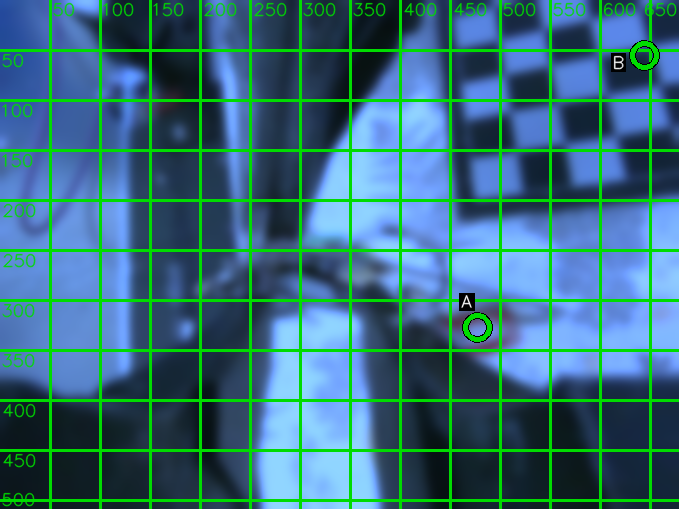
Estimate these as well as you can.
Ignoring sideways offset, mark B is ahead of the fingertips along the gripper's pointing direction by twenty-seven centimetres.
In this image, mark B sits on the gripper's right.
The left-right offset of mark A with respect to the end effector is twelve centimetres right.
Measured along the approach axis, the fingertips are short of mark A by eleven centimetres.
